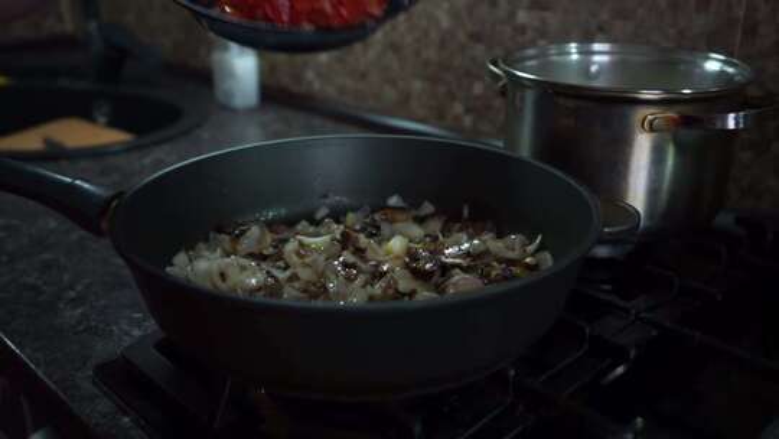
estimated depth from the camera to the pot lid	35 inches
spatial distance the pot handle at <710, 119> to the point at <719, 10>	6 inches
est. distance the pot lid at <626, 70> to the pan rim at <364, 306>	15 inches
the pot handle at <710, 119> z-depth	30 inches
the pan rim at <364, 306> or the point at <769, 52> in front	the pan rim at <364, 306>
